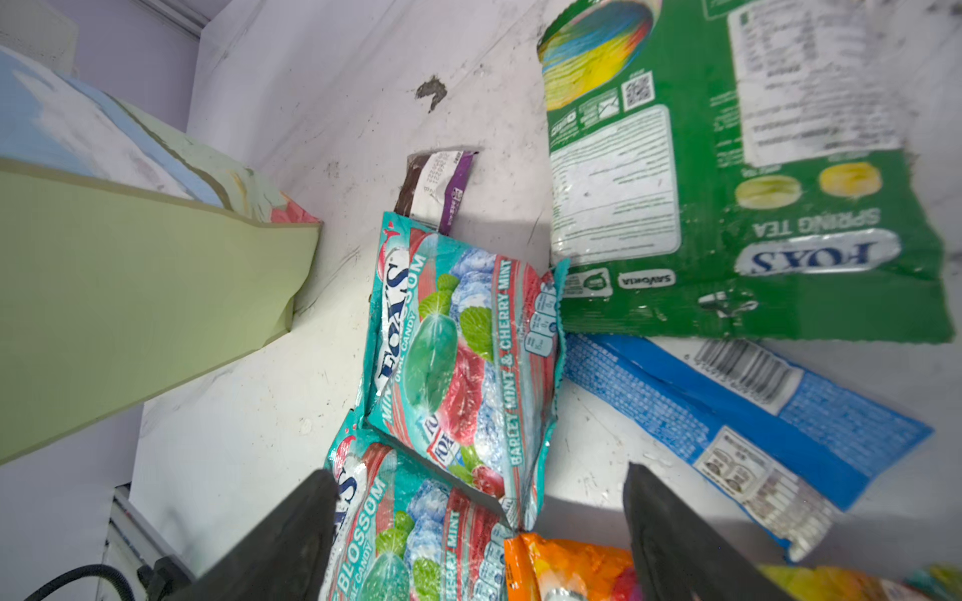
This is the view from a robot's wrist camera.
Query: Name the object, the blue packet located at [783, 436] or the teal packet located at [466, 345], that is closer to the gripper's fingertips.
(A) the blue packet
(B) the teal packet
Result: B
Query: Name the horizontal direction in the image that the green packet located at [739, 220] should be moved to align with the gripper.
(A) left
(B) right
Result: A
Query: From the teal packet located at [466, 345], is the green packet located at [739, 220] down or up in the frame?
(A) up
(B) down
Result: A
